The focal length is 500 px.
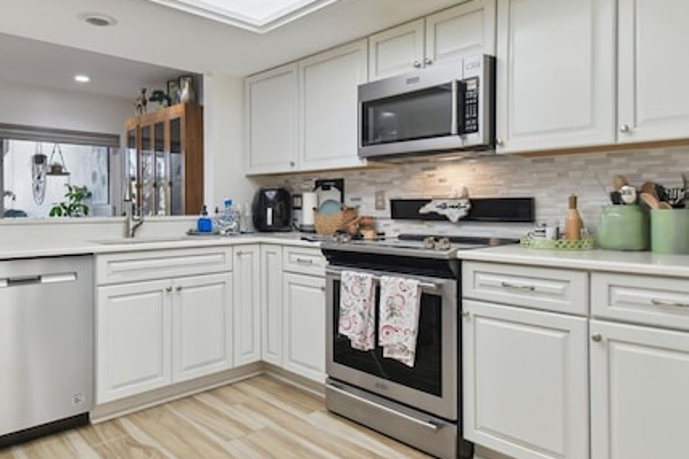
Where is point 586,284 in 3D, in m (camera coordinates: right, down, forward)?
(0.86, 0.19, 1.80)

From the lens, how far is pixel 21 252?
226cm

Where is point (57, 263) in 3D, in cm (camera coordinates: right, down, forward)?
(-138, 16, 239)

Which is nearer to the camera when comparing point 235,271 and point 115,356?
point 115,356

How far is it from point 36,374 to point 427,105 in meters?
2.29

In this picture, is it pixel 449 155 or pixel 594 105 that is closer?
pixel 594 105

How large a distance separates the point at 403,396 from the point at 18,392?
1.77m

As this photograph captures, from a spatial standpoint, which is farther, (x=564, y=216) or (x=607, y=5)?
(x=564, y=216)

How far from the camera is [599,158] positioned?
7.56 ft

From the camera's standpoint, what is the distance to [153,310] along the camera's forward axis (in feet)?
8.97

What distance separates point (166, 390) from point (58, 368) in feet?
2.11

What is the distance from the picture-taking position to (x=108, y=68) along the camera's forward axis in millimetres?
4607

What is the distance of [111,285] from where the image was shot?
2.58 meters

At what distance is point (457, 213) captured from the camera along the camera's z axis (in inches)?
110

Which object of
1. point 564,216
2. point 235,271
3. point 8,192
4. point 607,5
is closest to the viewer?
point 607,5

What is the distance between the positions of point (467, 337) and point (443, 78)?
1225 mm

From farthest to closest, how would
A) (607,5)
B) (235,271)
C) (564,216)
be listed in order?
(235,271) > (564,216) > (607,5)

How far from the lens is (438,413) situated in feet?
7.23

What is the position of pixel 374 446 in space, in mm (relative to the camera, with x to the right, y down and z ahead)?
(137, 1003, 2332)

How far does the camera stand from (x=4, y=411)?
7.37 ft

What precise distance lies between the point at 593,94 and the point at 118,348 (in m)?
2.57

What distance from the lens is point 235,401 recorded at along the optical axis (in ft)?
9.41

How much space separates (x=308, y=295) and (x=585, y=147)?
164 cm
